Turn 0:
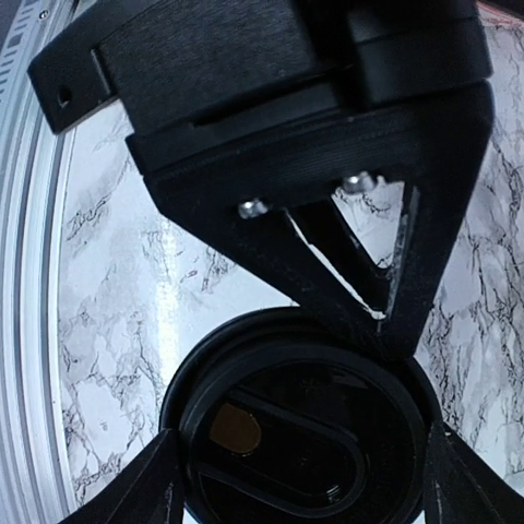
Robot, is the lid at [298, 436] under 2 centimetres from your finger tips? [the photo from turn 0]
Yes

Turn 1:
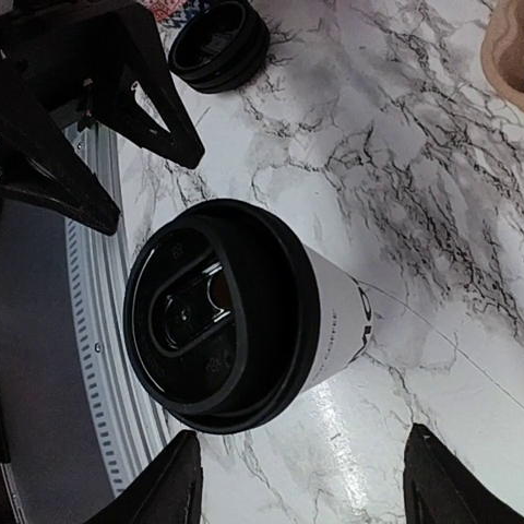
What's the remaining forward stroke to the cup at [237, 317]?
About 2.9 centimetres

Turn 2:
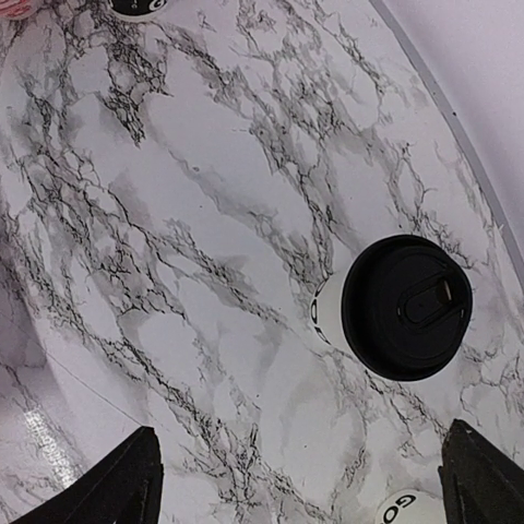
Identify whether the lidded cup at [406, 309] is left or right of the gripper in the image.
Right

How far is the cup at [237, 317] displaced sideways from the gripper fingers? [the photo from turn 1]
1.9 centimetres to the left

